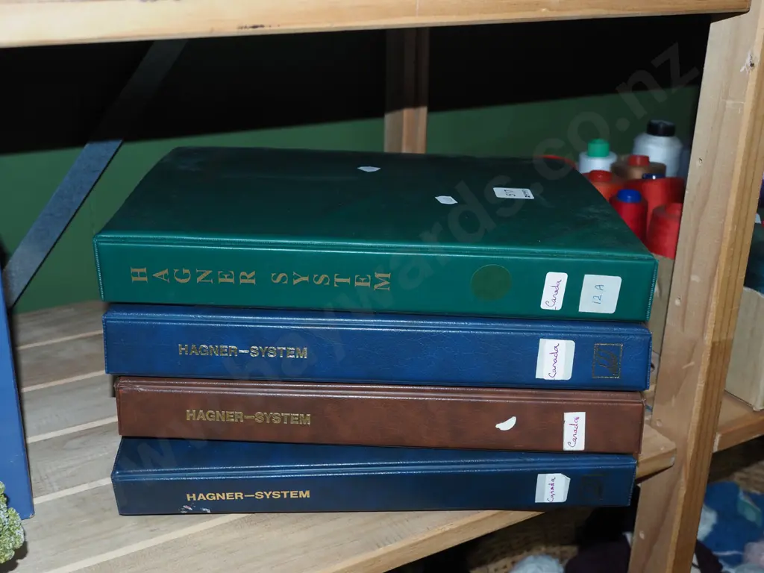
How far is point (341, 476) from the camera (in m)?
0.644
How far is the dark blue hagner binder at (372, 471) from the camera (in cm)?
66.2
